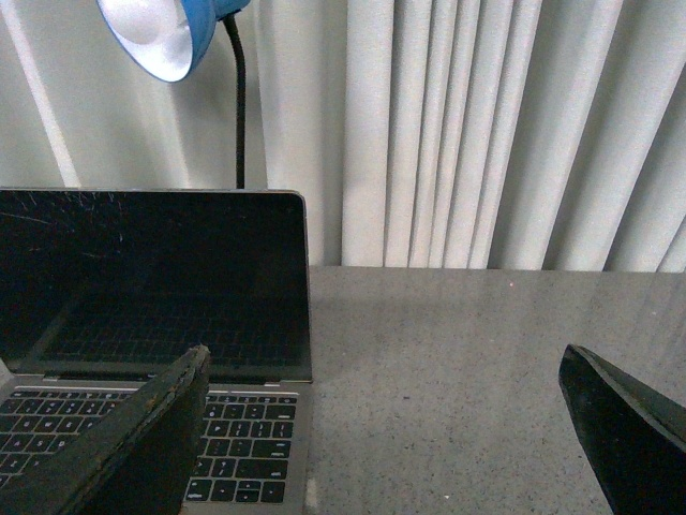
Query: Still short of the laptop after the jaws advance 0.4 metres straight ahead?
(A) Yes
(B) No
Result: (B) No
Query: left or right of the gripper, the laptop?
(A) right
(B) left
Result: (B) left
